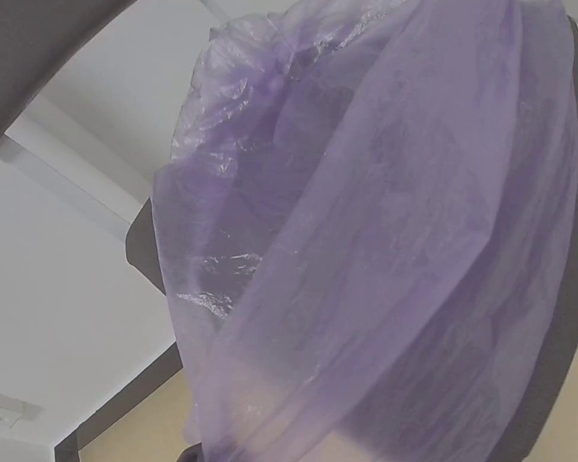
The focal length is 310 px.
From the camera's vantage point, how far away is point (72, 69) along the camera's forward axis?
0.51 meters

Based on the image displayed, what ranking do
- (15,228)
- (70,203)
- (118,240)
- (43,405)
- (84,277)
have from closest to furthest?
(70,203) → (118,240) → (15,228) → (84,277) → (43,405)

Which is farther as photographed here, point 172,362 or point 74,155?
point 172,362

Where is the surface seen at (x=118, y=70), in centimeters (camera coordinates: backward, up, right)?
(-57.0, 36.4, -34.1)

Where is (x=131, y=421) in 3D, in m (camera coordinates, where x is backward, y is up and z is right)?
(-0.656, -0.518, -0.414)

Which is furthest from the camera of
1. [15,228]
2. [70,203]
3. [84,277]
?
[84,277]

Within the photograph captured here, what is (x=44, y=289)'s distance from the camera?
433mm

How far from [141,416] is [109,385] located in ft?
0.43

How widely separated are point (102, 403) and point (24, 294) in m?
0.41

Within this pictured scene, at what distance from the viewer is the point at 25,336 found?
441mm

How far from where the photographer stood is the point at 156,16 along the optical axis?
564mm

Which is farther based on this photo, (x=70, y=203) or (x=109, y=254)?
(x=109, y=254)

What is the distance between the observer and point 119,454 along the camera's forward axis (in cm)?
60.3

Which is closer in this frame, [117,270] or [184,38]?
[117,270]

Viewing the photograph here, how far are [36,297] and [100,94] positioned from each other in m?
0.45

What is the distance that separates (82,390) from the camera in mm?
575

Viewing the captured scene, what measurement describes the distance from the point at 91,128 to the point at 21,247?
0.33 m

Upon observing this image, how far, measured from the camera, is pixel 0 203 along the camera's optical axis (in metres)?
0.34

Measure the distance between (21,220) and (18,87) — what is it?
0.857 ft

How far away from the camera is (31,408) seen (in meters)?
0.51

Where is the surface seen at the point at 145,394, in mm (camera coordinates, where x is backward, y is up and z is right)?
(-679, -433, -369)

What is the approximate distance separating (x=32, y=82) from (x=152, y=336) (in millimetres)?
560

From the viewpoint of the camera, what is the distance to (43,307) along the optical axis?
44.6cm
